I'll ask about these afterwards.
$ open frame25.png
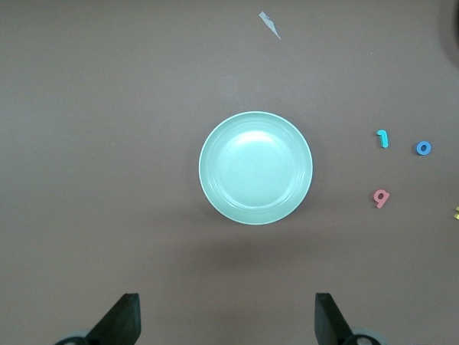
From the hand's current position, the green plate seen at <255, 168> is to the right.
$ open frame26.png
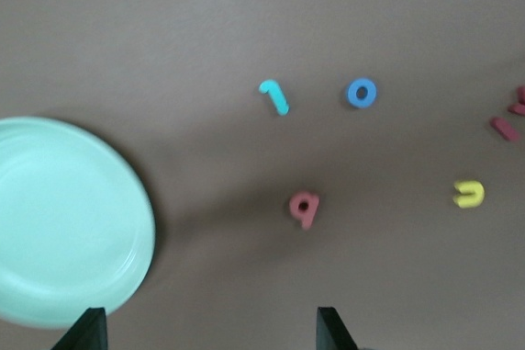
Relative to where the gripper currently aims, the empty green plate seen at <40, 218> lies 170 mm to the left and 13 mm up.
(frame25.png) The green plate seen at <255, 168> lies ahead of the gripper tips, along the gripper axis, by 378 mm.
